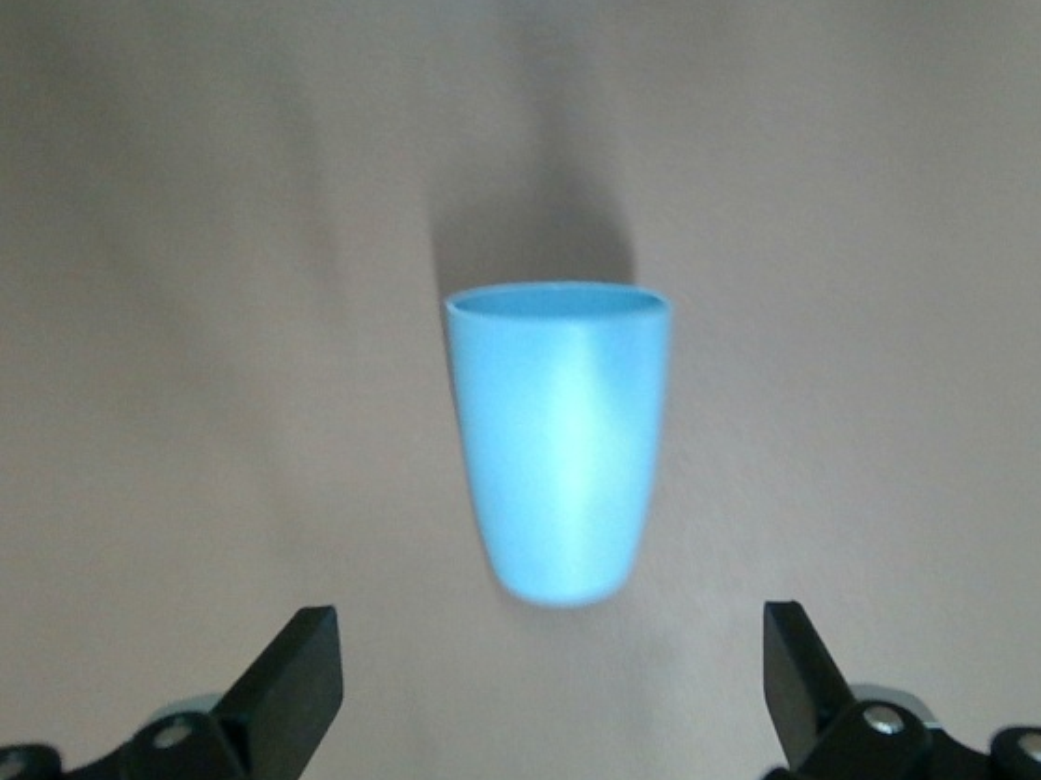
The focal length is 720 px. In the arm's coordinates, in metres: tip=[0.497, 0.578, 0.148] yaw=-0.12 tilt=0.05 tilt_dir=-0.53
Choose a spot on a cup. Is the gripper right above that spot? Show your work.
Cup: at (561, 445)
Spot straight below the gripper: (554, 505)
Gap right in the image ≈ 0.002 m
Gap up in the image ≈ 0.021 m
Image right, in the arm's axes = (cos(yaw), sin(yaw)) = (cos(-0.12), sin(-0.12)) = (0.993, -0.120)
Image up, in the arm's axes = (-sin(yaw), cos(yaw)) = (0.120, 0.993)
Move = gap right × image right + gap up × image up = 0.002 × (0.993, -0.120) + 0.021 × (0.120, 0.993) = (0.005, 0.021) m
Goal = tip + move = (0.497, 0.578) + (0.005, 0.021) = (0.502, 0.599) m
Length of the move = √(0.005² + 0.021²) = 0.022 m
Lined up (within 0.02 m)? 0.022 ≥ 0.02, so no
